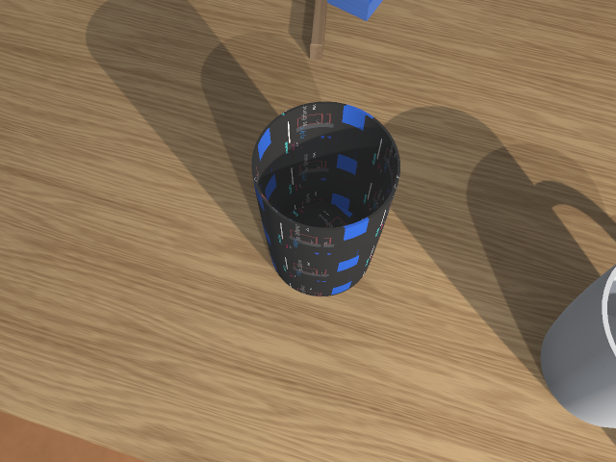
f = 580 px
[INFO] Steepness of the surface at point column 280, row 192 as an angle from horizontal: 88°
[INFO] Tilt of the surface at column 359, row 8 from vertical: 0°
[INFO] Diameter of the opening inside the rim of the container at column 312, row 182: 7.6 cm
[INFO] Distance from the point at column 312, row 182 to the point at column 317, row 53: 13.7 cm
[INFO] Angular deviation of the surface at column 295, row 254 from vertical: 1°
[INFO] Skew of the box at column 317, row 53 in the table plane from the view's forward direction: 4°
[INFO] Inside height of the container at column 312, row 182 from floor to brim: 11.5 cm
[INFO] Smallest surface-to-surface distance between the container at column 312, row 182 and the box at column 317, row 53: 13.2 cm
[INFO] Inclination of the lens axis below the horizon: 66°
